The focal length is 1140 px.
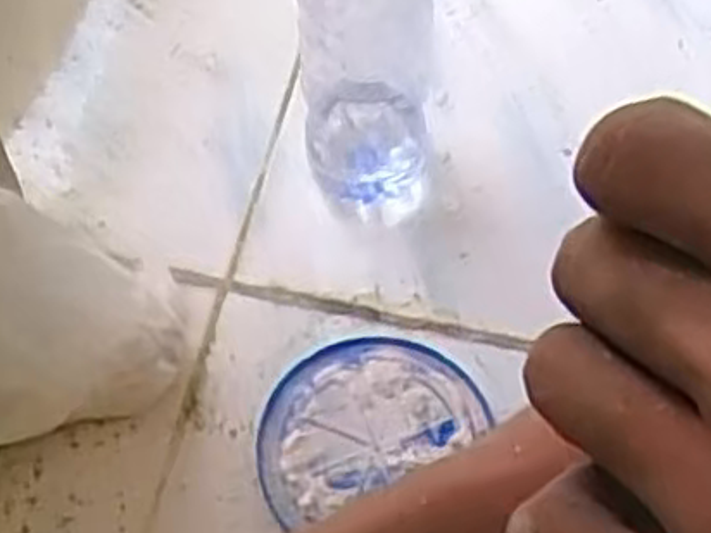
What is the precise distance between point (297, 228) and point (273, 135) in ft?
0.22

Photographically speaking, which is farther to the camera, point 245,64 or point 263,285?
point 245,64

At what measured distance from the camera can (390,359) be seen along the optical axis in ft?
2.08

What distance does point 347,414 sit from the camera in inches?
24.31

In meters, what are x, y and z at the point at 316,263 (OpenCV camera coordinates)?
(-0.023, -0.002, 0.666)

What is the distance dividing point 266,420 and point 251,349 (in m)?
0.04

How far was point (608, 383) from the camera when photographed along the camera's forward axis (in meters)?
0.19

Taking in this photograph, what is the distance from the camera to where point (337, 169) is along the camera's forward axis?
668 mm

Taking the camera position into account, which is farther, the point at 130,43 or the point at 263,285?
the point at 130,43

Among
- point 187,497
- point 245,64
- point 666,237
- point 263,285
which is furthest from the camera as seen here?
point 245,64

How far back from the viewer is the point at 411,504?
0.30 metres

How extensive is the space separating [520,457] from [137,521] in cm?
32.8

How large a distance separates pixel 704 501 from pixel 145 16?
2.122 feet

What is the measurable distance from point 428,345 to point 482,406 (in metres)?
0.05

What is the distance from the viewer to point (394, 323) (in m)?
0.65

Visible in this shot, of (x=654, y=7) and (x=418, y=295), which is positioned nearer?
(x=418, y=295)

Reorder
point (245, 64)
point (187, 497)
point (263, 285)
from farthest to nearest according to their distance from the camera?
point (245, 64)
point (263, 285)
point (187, 497)

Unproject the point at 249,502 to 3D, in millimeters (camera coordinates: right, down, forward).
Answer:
(-55, 122, 601)

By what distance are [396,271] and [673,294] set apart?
485mm

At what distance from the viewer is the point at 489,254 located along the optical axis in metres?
0.67

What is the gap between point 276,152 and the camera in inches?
27.44

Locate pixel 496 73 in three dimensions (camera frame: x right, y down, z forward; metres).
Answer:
(0.089, -0.122, 0.717)

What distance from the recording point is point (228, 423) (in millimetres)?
613
